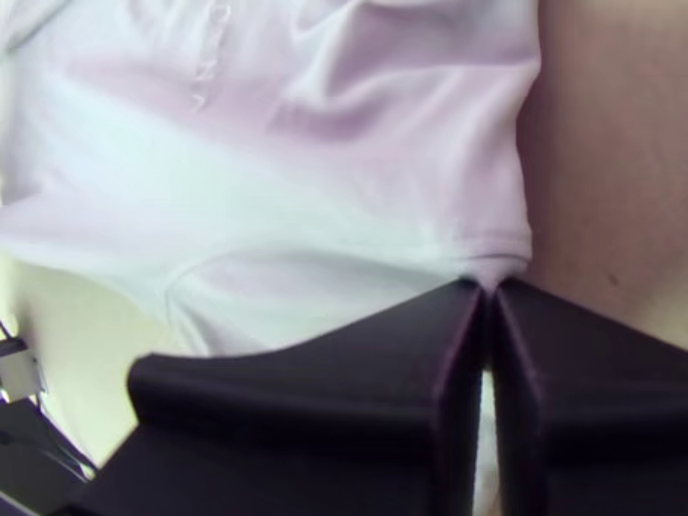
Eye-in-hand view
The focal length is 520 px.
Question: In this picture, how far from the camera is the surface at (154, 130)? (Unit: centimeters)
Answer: Estimated at 25.4 centimeters.

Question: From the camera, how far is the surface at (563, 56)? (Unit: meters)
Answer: The surface at (563, 56) sits about 0.143 meters away.

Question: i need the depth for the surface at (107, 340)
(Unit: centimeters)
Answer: Maybe 38.5 centimeters.

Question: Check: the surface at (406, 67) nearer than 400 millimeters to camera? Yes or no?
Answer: Yes.

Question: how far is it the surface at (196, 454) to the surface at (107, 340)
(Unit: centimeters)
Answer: Just about 38.7 centimeters.

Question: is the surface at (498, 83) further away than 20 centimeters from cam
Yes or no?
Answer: No.

